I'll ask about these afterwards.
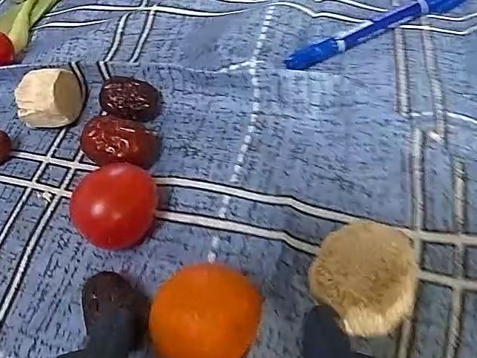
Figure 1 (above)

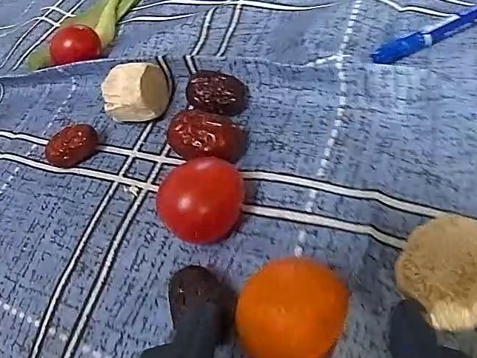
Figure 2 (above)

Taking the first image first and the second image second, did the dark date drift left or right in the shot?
right
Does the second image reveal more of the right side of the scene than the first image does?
no
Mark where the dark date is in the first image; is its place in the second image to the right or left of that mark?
right
